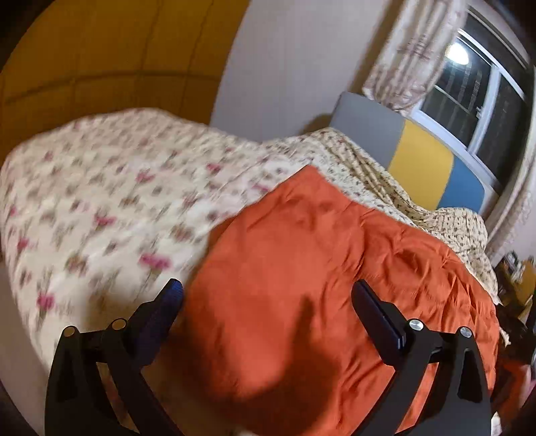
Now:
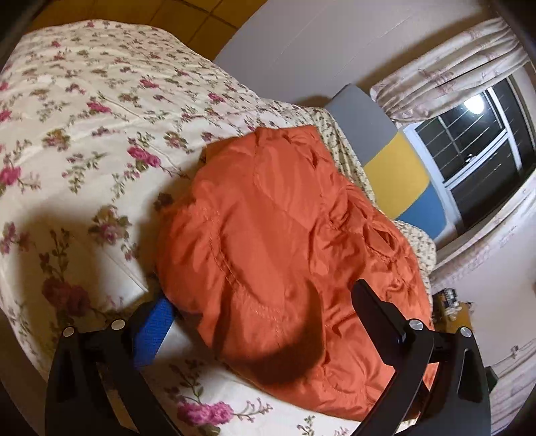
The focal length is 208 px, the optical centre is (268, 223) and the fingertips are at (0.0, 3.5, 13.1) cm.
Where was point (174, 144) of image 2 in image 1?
[180, 239]
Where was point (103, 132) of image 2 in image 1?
[113, 247]
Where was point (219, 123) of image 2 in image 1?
[221, 197]
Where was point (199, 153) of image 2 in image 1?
[206, 240]
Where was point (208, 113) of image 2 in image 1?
[208, 189]
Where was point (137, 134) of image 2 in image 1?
[144, 241]
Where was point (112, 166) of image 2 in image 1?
[128, 281]
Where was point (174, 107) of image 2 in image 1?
[174, 196]
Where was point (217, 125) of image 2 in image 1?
[219, 201]
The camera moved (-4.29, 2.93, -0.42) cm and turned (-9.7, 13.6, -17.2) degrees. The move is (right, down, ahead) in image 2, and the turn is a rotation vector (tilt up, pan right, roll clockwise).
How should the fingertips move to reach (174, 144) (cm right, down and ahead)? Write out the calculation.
Match in image 1: (180, 239)
Lens distortion: too large to triangulate
Depth ≈ 19.0 cm
Right of the camera ≈ -9.8 cm
Down from the camera ≈ -8.3 cm
From the fingertips = (right, down, depth) − fingertips = (-9.8, -8.3, 19.0) − (0.0, 3.5, 13.1) = (-9.8, -11.8, 5.9) cm
Between the fingers? no
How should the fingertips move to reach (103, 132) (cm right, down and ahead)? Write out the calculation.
Match in image 1: (113, 247)
Lens distortion: too large to triangulate
Depth ≈ 13.4 cm
Right of the camera ≈ -15.6 cm
Down from the camera ≈ -8.6 cm
From the fingertips = (right, down, depth) − fingertips = (-15.6, -8.6, 13.4) − (0.0, 3.5, 13.1) = (-15.6, -12.1, 0.3) cm
Between the fingers? no
